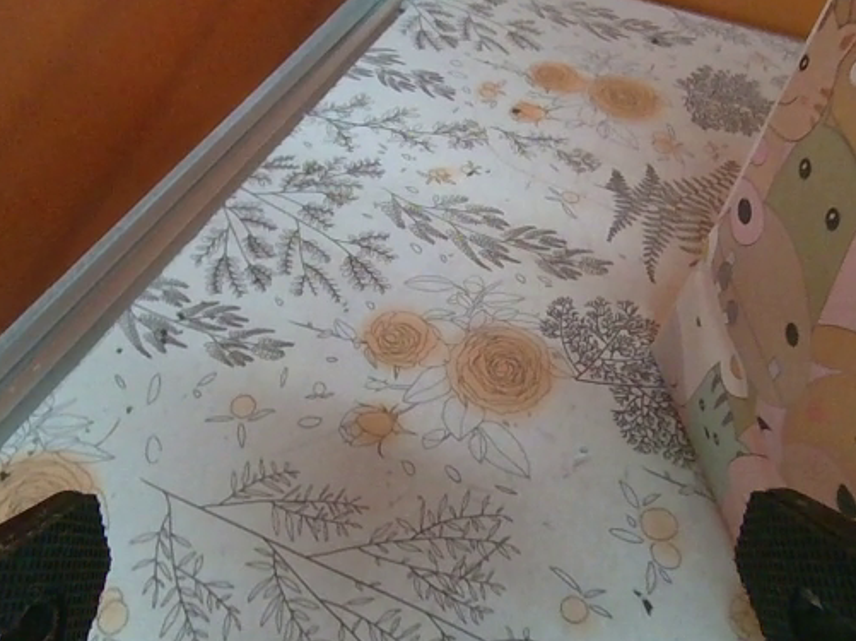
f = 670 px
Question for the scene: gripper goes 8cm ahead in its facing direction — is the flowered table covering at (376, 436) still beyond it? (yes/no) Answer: yes
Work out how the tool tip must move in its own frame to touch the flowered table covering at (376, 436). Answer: left by 1.5cm, then down by 7.9cm, then forward by 11.9cm
